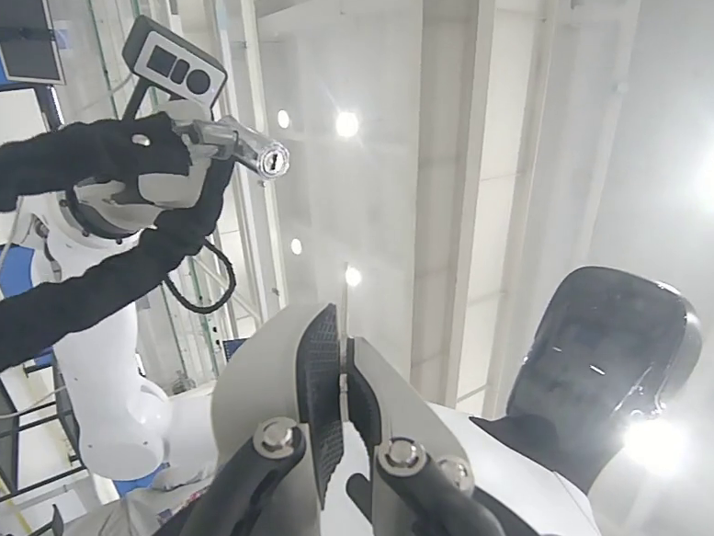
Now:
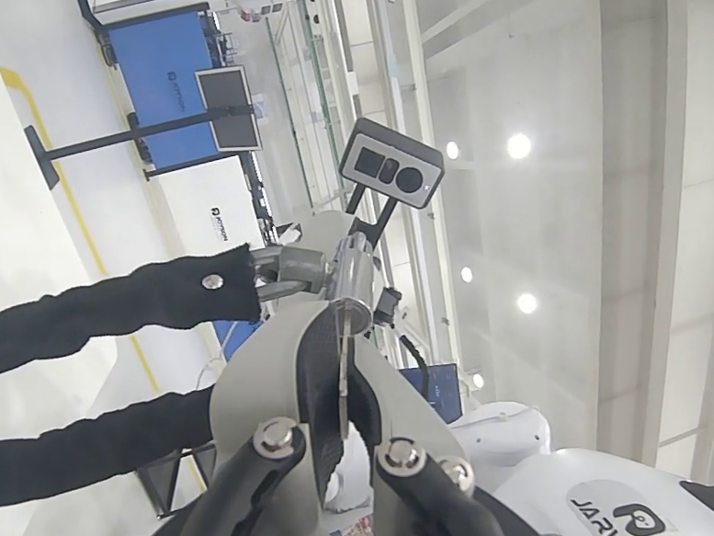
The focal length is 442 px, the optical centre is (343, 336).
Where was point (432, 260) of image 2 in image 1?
[262, 229]
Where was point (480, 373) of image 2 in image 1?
hidden
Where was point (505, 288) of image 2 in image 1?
[332, 261]
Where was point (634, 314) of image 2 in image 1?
[439, 288]
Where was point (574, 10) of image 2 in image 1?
[400, 0]
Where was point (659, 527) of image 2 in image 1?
hidden
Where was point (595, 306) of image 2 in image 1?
[408, 280]
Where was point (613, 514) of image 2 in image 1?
hidden
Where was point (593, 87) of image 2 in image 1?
[412, 78]
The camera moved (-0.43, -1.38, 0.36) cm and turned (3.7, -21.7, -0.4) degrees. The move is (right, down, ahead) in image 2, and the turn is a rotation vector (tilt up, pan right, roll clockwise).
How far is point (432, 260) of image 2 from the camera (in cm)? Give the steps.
In image 1: (262, 229)
Lens distortion: small
Without the rotation = (262, 229) rotated by (-3.7, 21.7, 0.4) degrees = (432, 259)
Disparity in y = 259 - 260 = -1 px, too small to triangulate
Estimated depth ~ 566.8 cm
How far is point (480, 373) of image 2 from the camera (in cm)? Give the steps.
In image 1: hidden, so can't triangulate
Estimated depth ~ 616.5 cm
